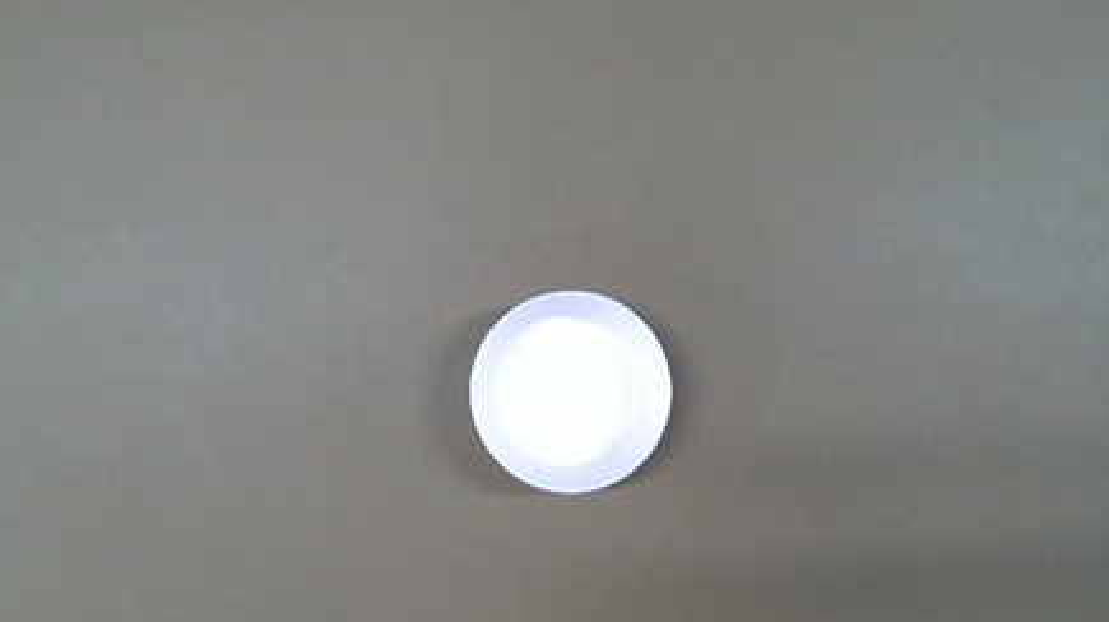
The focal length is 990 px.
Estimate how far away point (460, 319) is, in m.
0.630
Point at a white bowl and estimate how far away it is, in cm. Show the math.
Location: (574, 393)
Endpoints: (467, 392), (674, 392)
Apparent size = 674 − 467 = 207 px
Actual size ≈ 12.7 cm
Distance from the camera = focal length × actual size / apparent size = 990 × 12.7 / 207 = 60.7 cm
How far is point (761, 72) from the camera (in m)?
0.619
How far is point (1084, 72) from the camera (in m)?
0.619
